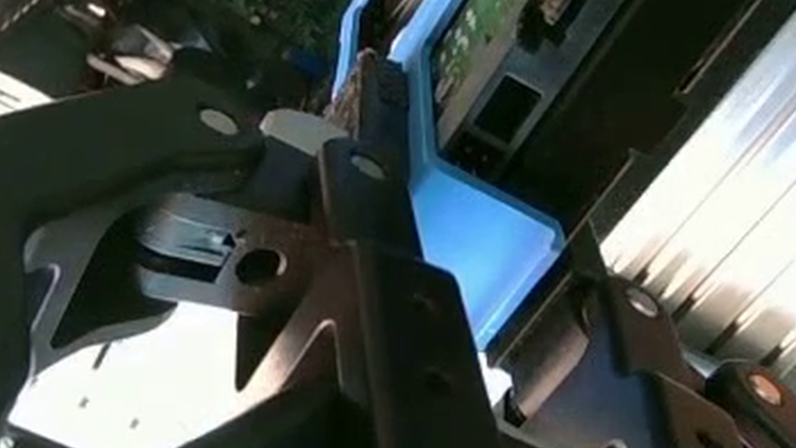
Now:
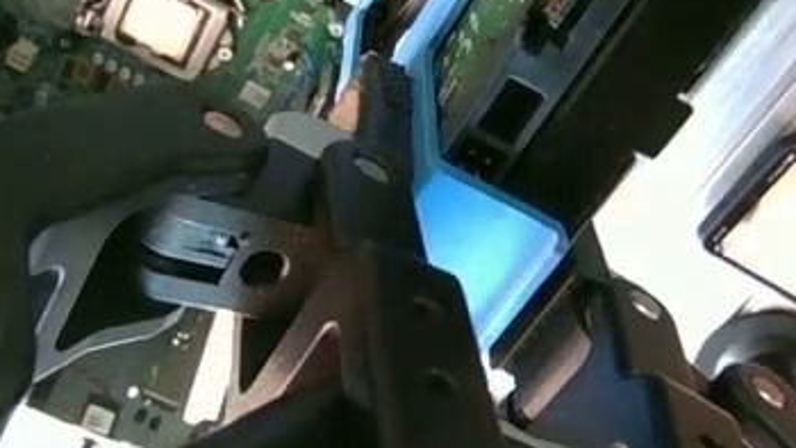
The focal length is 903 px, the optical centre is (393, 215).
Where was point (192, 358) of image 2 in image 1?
hidden
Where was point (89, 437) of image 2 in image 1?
hidden
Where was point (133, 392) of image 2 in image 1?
hidden
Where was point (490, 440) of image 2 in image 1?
on the gripper
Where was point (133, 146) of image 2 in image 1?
on the gripper
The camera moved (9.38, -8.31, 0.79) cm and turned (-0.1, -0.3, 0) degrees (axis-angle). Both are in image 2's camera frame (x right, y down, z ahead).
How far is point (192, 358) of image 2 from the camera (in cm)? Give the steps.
Match in image 1: hidden, so can't triangulate
Depth by eye ≈ 45.4 cm
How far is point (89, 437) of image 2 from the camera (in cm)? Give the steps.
Match in image 1: hidden, so can't triangulate
Depth by eye ≈ 37.2 cm
